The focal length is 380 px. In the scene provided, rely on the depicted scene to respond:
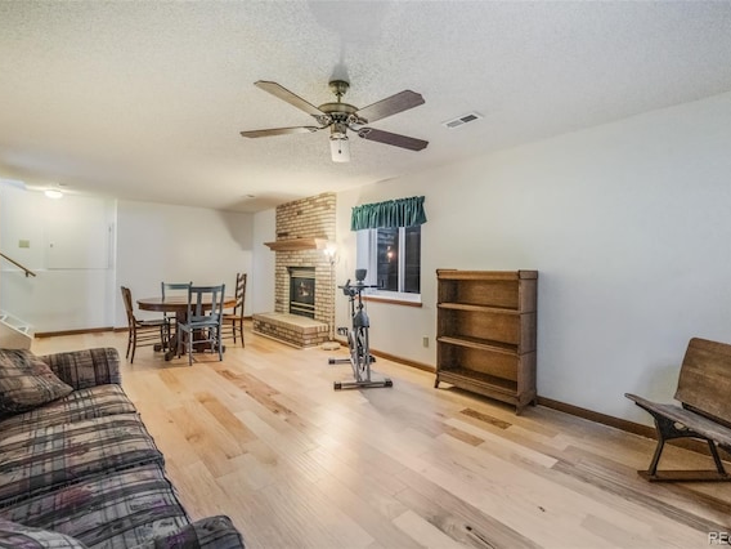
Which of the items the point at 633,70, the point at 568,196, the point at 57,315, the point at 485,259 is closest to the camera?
the point at 633,70

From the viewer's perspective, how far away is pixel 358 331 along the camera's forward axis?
12.8 ft

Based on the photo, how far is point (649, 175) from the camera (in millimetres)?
2663

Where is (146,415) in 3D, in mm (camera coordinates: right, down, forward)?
(-1773, 1143, 3137)

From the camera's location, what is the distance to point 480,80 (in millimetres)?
2249

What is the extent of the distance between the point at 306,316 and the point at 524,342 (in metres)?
4.09

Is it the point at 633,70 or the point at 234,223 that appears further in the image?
the point at 234,223

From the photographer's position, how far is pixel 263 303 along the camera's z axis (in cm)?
818

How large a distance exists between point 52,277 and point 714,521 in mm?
8272

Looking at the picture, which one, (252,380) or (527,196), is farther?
(252,380)

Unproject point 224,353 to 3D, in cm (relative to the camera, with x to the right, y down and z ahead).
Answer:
(-192, 108, 525)

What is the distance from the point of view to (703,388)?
2.18 meters

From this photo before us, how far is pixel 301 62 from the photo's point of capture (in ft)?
6.91

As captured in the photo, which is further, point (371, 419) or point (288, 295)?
point (288, 295)

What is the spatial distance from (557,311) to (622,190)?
1082 mm

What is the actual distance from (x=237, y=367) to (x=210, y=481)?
2420 mm

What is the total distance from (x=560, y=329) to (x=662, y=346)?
725 millimetres

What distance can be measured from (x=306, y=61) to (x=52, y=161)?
376 cm

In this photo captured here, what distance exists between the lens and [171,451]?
254cm

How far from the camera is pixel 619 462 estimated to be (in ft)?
7.66

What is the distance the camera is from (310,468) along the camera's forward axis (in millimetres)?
2325

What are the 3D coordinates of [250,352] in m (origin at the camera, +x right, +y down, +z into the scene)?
(-1.59, 1.08, 5.31)

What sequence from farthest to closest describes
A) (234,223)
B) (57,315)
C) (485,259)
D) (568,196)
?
(234,223) → (57,315) → (485,259) → (568,196)
